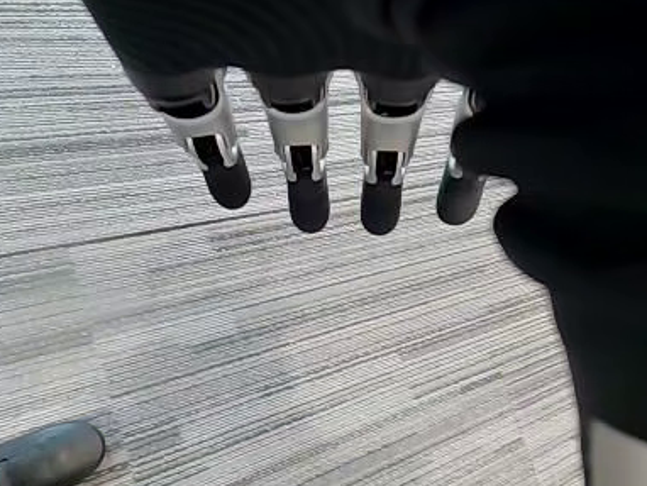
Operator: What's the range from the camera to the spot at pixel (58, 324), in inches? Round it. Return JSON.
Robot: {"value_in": 21}
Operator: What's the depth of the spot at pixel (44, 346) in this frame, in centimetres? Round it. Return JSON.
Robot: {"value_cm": 53}
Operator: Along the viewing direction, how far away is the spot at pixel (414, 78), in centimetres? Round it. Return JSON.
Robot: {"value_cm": 9}
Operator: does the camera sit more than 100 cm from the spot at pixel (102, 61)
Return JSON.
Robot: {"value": false}
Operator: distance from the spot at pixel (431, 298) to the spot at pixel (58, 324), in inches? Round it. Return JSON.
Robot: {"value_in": 17}
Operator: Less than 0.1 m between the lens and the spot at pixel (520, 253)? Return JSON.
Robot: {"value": true}
